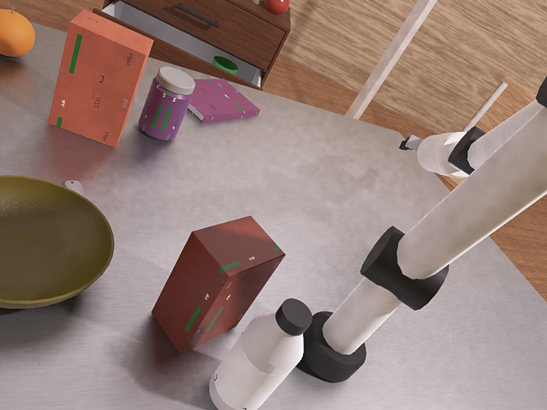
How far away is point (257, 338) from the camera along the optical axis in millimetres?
399

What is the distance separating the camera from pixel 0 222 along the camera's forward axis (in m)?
0.480

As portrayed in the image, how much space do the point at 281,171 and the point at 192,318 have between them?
1.498ft

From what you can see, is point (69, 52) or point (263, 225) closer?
point (69, 52)

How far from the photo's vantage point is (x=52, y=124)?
651mm

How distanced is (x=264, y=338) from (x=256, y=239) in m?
0.103

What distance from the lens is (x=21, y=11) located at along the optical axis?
2235 millimetres

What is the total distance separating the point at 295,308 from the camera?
398 mm

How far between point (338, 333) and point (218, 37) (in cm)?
112.2

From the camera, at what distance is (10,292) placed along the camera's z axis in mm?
431

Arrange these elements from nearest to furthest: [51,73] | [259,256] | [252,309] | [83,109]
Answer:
[259,256] → [252,309] → [83,109] → [51,73]

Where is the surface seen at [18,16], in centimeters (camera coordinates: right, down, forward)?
(-39.2, -28.9, 70.1)

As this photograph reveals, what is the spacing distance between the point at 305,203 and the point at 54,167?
1.342 ft

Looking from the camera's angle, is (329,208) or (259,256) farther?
(329,208)

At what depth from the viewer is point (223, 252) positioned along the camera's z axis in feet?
1.382

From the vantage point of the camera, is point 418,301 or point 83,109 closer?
point 418,301

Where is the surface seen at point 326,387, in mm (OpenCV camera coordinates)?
(61, 210, 525)

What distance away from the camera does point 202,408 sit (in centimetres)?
43.7

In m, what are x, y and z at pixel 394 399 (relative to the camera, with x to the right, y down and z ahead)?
(0.149, 0.239, 0.560)

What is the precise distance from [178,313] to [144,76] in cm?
58.2

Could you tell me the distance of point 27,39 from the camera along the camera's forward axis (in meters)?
0.708

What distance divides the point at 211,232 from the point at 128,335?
5.45 inches

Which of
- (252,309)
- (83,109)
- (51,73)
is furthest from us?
(51,73)
